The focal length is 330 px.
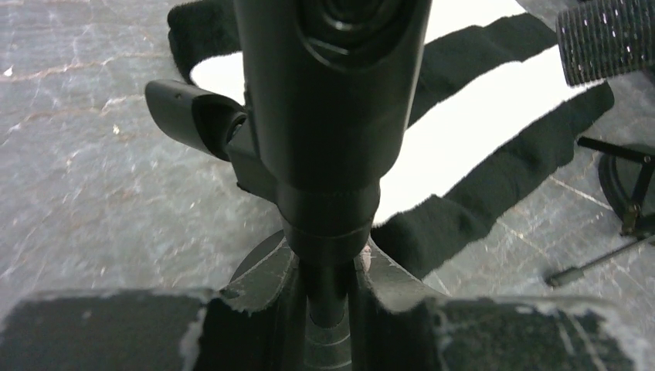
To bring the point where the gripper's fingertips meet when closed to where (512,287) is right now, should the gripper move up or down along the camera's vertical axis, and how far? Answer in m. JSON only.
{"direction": "down", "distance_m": 0.053}

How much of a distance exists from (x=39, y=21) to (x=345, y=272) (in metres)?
0.29

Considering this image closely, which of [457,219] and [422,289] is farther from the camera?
[457,219]

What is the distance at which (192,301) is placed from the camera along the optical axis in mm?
34

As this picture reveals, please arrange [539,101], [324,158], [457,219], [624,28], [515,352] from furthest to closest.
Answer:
1. [539,101]
2. [457,219]
3. [624,28]
4. [324,158]
5. [515,352]

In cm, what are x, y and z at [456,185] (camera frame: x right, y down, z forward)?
(8.4, -0.1, 22.8)

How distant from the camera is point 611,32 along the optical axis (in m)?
0.15

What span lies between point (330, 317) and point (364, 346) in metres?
0.05

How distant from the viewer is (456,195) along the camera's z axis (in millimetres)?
224

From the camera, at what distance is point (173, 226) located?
0.20 m

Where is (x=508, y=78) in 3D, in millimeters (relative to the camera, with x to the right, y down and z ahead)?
(147, -90, 277)

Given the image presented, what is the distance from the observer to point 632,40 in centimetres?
14.6

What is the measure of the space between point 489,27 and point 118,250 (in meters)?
0.36

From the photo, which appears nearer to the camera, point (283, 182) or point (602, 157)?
point (283, 182)

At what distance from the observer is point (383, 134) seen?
0.06 meters

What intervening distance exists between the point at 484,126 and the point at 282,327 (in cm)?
23.8

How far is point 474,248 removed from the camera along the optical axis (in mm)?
242

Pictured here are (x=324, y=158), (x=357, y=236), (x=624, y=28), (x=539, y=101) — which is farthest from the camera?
(x=539, y=101)

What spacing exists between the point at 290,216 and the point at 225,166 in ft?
0.52

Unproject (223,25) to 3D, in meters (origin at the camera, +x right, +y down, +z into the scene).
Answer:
(-0.076, -0.112, 0.231)

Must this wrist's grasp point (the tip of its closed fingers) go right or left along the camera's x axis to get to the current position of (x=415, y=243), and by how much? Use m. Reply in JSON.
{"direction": "right", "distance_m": 0.046}

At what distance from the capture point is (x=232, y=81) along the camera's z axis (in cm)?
22.3

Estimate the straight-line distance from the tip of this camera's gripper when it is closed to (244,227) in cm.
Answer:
7.9

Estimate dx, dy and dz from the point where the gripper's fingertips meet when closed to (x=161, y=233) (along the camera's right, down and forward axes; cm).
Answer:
(-9.8, 0.9, 4.5)

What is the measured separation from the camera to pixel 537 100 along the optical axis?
269 millimetres

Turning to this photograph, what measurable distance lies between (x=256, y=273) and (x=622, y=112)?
456mm
